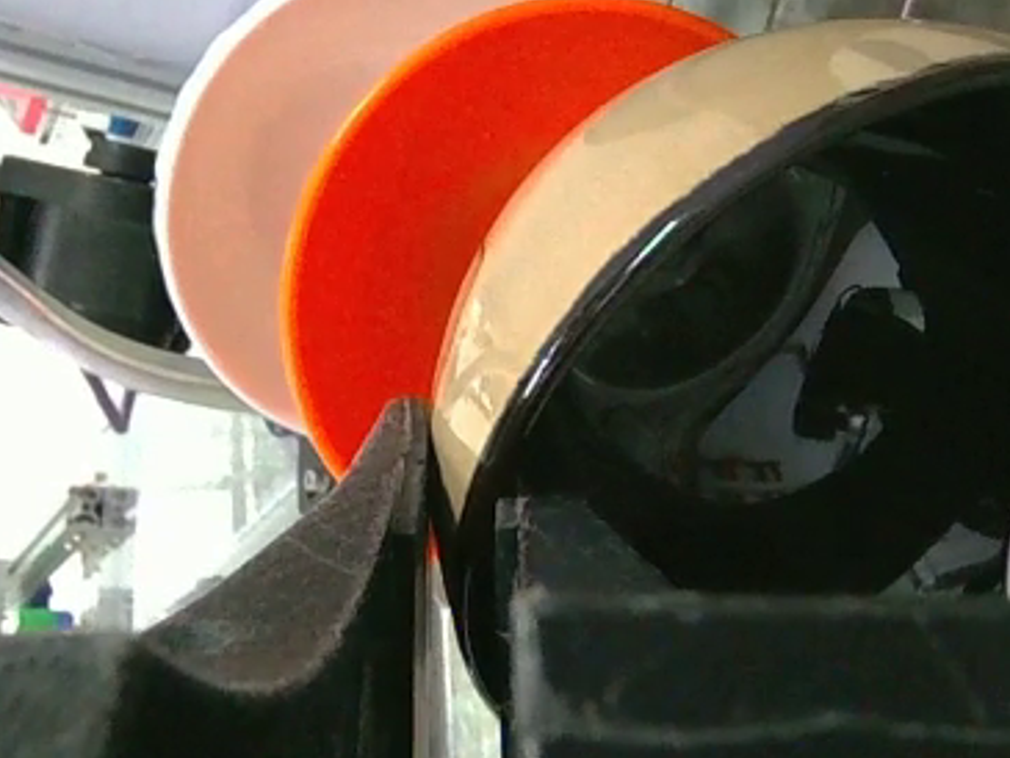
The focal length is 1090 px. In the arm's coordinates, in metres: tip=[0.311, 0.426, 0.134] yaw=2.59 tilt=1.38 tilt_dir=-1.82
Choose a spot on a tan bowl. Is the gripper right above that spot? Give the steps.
Tan bowl: pixel (784, 319)
Spot straight below the gripper: (776, 451)
Error right in the image ≈ 0.007 m
Error up in the image ≈ 0.021 m
Image right, in the arm's axes = (cos(yaw), sin(yaw)) = (cos(2.59), sin(2.59)) = (-0.852, 0.524)
Image up, in the arm's axes = (-sin(yaw), cos(yaw)) = (-0.524, -0.852)
Move = error right · image right + error up · image up = 0.007 · (-0.852, 0.524) + 0.021 · (-0.524, -0.852) = (-0.017, -0.014) m
Target = tip + move = (0.311, 0.426) + (-0.017, -0.014) = (0.294, 0.412) m
Distance to move = √((-0.017)² + (-0.014)²) = 0.022 m
Lined up (within 0.02 m)? 0.022 ≥ 0.02, so no
